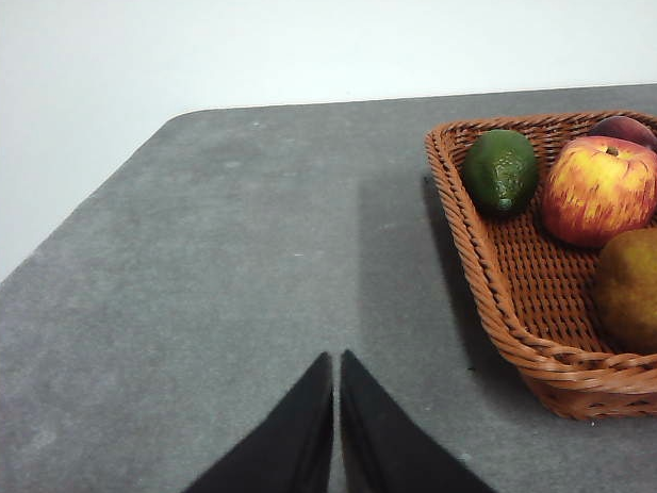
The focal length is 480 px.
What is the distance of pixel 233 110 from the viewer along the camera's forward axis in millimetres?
726

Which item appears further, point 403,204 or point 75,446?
point 403,204

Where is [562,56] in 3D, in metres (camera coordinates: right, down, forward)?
(0.322, -0.261, 0.664)

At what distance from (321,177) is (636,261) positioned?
0.311m

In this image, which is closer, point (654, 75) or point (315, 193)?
point (315, 193)

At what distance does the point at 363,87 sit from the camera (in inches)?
27.34

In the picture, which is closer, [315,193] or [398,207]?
[398,207]

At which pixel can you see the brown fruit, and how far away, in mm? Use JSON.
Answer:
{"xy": [636, 289], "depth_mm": 234}

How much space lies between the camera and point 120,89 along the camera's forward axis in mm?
710

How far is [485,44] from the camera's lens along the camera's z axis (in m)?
0.657

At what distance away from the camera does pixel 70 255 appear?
40.2cm

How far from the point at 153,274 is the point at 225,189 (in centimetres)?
14.6

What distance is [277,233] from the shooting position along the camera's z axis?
40.7 centimetres

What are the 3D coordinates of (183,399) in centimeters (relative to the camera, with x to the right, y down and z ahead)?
(-7.9, 8.3, 26.5)

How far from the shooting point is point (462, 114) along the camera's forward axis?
2.062ft

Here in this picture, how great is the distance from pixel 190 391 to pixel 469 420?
0.150 m

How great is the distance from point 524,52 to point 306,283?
51.6cm

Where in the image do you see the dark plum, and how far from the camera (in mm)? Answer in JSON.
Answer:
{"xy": [626, 130], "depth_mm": 350}

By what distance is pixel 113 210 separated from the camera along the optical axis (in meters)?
0.465
